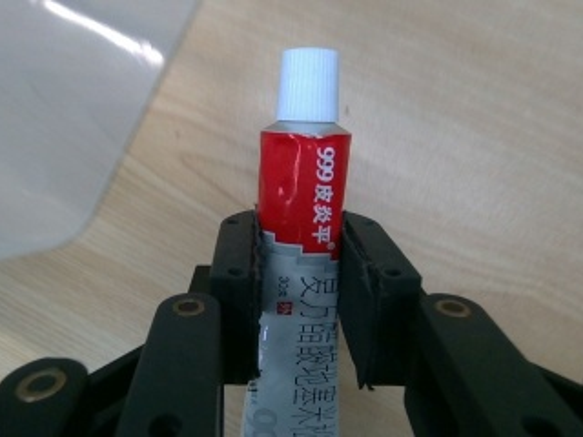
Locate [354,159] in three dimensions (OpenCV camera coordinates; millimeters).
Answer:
(22, -21, 144)

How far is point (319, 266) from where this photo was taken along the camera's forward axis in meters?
0.10

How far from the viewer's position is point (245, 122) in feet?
0.47

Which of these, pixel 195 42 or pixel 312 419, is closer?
pixel 312 419

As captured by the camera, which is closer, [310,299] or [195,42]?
[310,299]

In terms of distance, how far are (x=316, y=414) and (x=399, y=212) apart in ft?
0.25

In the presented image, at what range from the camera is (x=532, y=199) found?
143 millimetres

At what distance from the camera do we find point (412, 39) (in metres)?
0.14

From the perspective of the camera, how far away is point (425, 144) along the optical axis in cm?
14.3

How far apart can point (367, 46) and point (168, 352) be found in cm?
12.6

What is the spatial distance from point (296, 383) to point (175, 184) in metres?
0.08

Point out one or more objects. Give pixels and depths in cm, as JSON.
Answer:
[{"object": "white cap", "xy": [308, 84], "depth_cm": 9.1}]

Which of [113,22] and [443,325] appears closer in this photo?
[443,325]

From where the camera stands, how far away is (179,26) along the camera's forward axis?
14.3cm

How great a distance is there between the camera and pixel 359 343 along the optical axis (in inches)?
3.34

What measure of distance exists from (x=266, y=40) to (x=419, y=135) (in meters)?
0.07

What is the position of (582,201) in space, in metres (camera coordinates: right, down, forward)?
(0.100, -0.006, 0.143)

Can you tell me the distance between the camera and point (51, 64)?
14.3 cm
